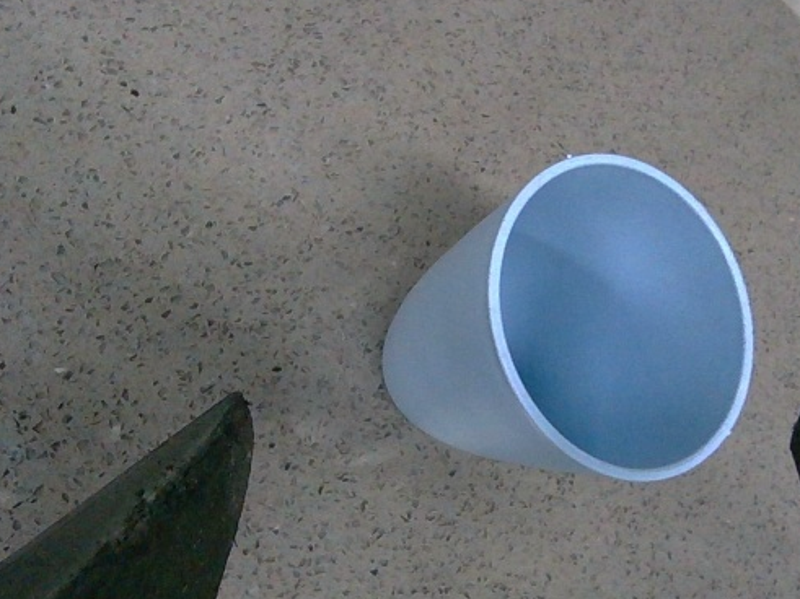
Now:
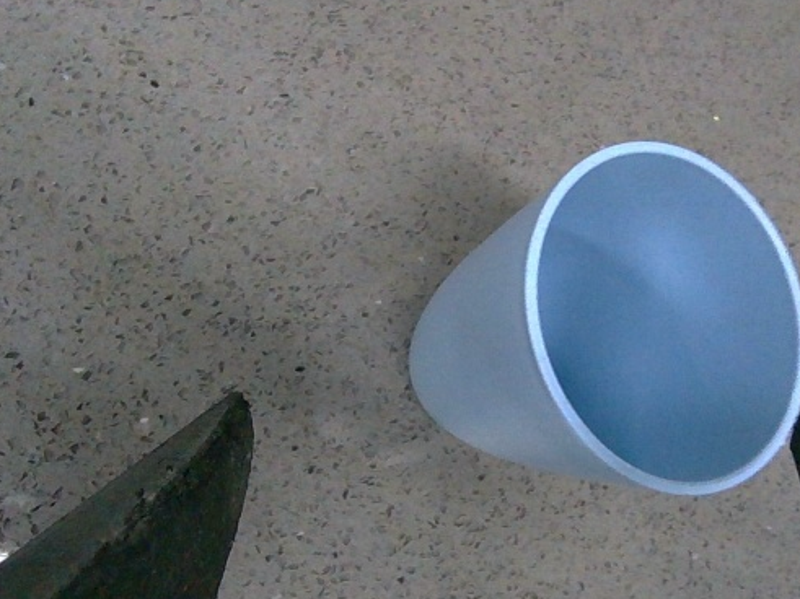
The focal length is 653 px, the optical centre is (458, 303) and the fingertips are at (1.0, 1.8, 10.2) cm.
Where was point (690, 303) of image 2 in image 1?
[646, 305]
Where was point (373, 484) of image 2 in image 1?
[348, 480]
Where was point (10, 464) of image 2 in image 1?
out of view
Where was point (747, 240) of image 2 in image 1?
[698, 247]
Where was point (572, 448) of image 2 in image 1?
[533, 440]
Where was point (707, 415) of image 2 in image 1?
[663, 410]
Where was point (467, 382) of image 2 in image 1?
[437, 381]
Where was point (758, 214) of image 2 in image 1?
[708, 222]
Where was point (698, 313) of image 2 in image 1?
[653, 314]
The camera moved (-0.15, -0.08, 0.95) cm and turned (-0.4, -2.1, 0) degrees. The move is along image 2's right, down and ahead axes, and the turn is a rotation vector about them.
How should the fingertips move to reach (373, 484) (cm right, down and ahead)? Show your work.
In image 1: (348, 480)
Lens distortion: small
Without the rotation = (348, 480) rotated by (0.4, 2.1, 0) degrees = (373, 474)
Parallax in y = 474 - 484 = -10 px
Pixels from centre = 474 - 303 = 171 px
Depth = (focal length * move down - pixels from centre * move ahead) / parallax = (653 * (-0.08) - 171 * 0.95) / (-10) = (-52.24 - 162.45) / (-10) = -214.69 / (-10) = 21.5 cm
Right of the camera = (x - centre x) * depth / focal length = (373 - 458) * 21.5 / 653 = -2.8 cm
Down from the camera = (y - centre y) * depth / focal length = (484 - 303) * 21.5 / 653 = 6.0 cm
From the fingertips = (right, down, depth) - fingertips = (-2.8, 6.0, 21.5) - (1.0, 1.8, 10.2) = (-3.8, 4.2, 11.3) cm
Would closing now pinch that exact spot? no
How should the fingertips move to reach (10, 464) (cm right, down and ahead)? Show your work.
In image 1: out of view, so can't triangulate
Depth ~ 17.0 cm
Right of the camera ~ -11.8 cm
Down from the camera ~ 4.3 cm
From the fingertips = (right, down, depth) - fingertips = (-11.8, 4.3, 17.0) - (1.0, 1.8, 10.2) = (-12.8, 2.5, 6.8) cm
Would closing now pinch that exact spot? no
